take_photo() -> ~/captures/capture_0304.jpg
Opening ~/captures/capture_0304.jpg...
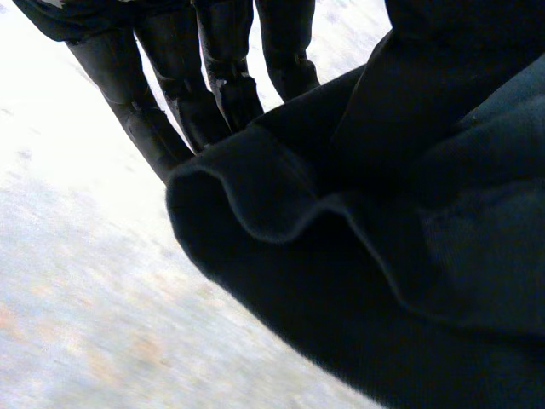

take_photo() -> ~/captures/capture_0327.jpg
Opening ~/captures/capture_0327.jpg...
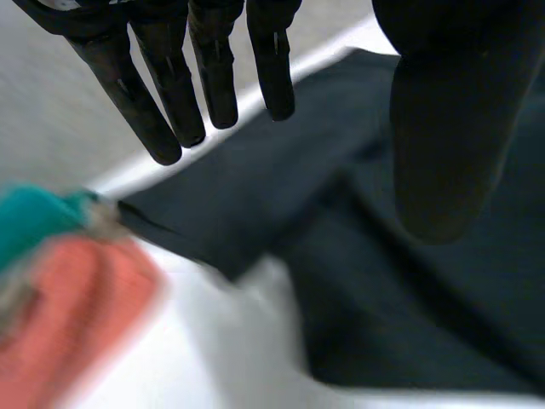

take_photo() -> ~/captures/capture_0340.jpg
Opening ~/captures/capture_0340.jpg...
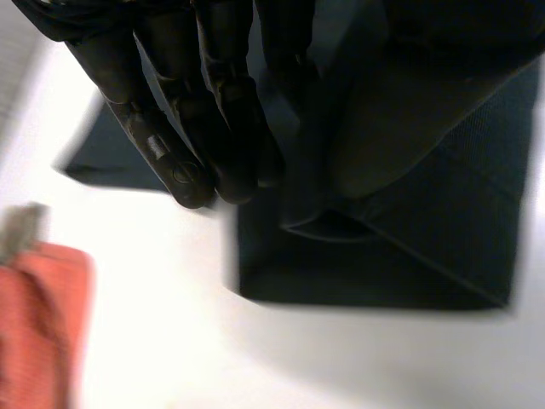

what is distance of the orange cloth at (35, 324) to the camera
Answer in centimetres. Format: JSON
{"answer_cm": 30.2}
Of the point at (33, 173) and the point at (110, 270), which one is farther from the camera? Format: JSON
{"answer": "point at (33, 173)"}
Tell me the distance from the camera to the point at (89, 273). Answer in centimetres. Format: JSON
{"answer_cm": 31.9}
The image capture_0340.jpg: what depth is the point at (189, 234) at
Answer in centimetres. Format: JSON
{"answer_cm": 27.6}
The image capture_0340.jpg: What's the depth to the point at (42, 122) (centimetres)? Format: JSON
{"answer_cm": 50.6}
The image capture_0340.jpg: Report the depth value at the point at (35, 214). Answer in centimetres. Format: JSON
{"answer_cm": 40.9}
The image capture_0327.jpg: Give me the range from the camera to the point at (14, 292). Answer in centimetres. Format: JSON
{"answer_cm": 29.0}
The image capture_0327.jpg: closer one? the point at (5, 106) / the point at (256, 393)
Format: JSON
{"answer": "point at (256, 393)"}
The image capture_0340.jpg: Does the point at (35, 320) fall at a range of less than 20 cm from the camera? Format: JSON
{"answer": false}
